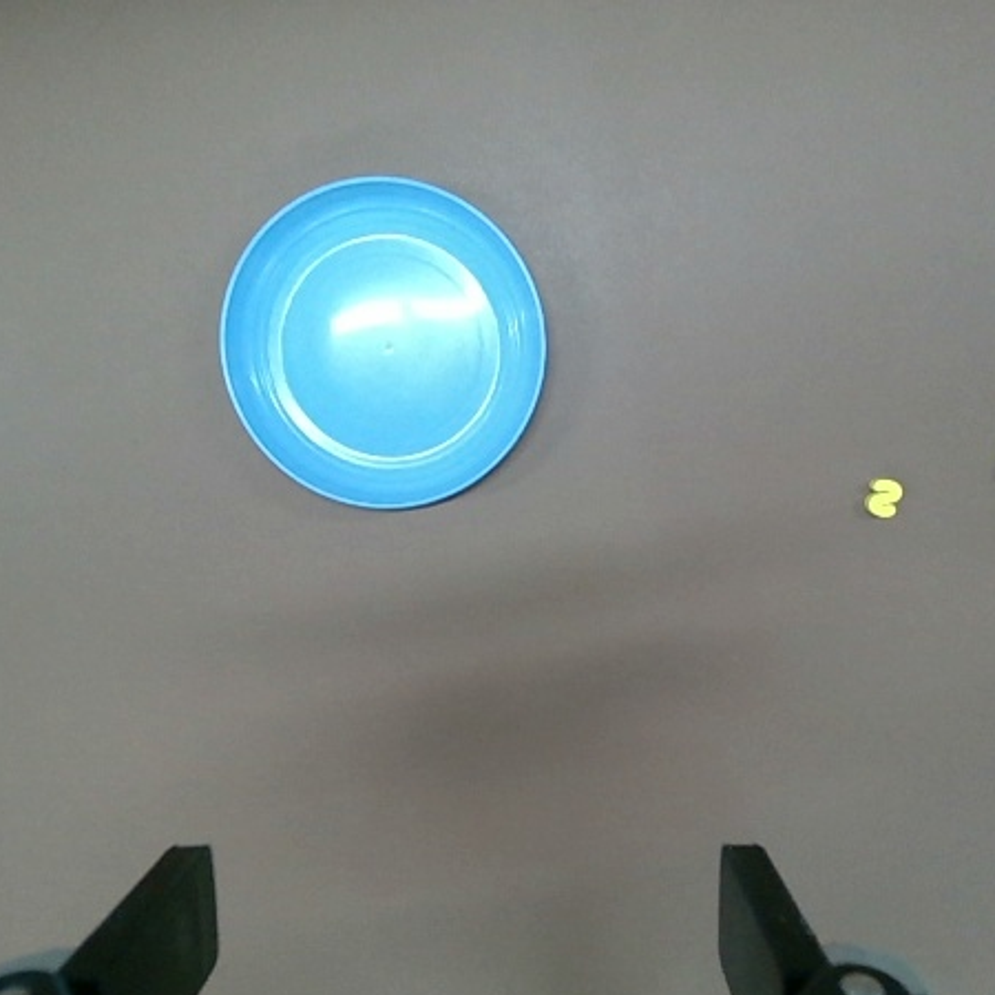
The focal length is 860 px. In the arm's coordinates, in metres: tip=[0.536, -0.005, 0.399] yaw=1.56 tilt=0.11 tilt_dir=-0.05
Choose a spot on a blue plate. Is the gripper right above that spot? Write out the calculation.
Blue plate: pixel (381, 310)
Where the gripper would land: (511, 513)
Offset right in the image ≈ -0.078 m
Offset up in the image ≈ 0.128 m
Image right, in the arm's axes = (cos(yaw), sin(yaw)) = (cos(1.56), sin(1.56)) = (0.011, 1.000)
Image up, in the arm's axes = (-sin(yaw), cos(yaw)) = (-1.000, 0.011)
Move = offset right × image right + offset up × image up = -0.078 × (0.011, 1.000) + 0.128 × (-1.000, 0.011) = (-0.129, -0.077) m
Goal = tip + move = (0.536, -0.005) + (-0.129, -0.077) = (0.407, -0.082) m
Distance to move = √((-0.129)² + (-0.077)²) = 0.150 m
Lined up (within 0.02 m)? 0.150 ≥ 0.02, so no
